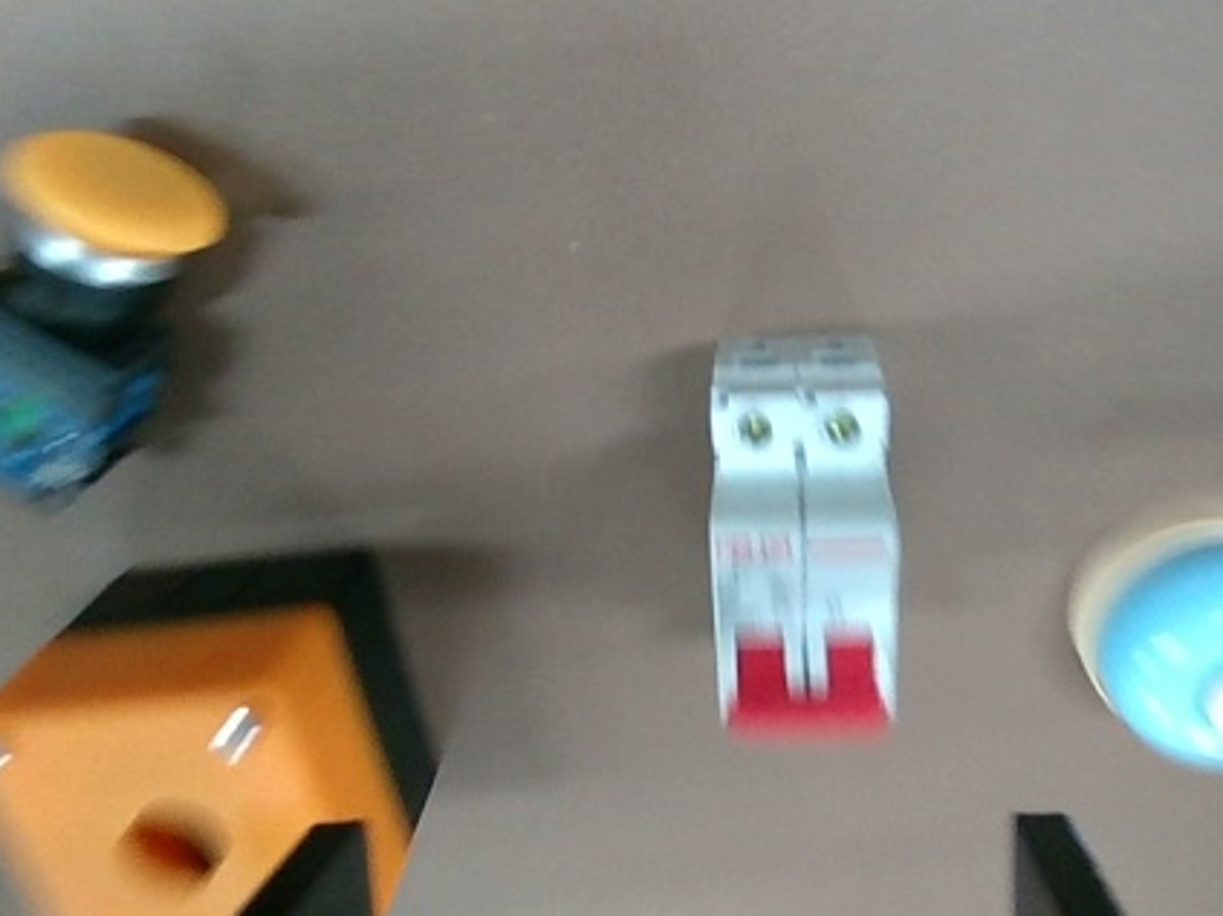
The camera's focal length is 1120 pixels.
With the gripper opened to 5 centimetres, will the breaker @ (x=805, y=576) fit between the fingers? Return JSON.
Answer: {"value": true}
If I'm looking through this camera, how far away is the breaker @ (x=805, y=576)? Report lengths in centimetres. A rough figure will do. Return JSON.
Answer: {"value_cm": 22}
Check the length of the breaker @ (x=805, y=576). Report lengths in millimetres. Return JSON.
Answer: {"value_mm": 89}
